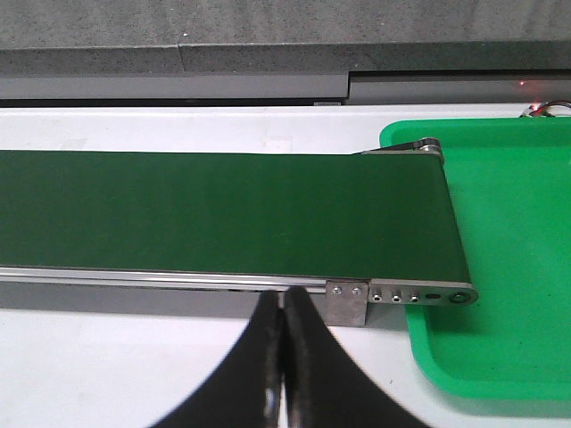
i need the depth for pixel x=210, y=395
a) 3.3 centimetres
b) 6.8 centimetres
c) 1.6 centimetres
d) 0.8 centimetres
b
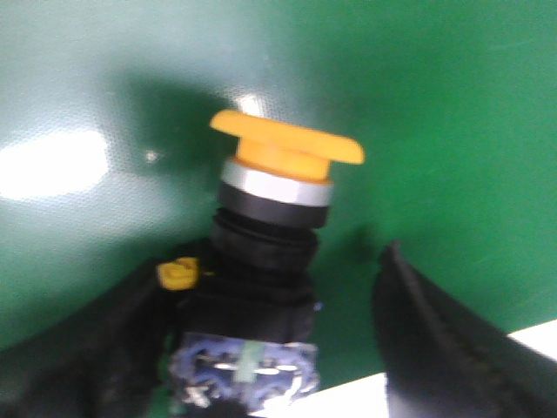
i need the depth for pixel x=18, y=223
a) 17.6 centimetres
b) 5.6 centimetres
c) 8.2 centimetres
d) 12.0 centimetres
d
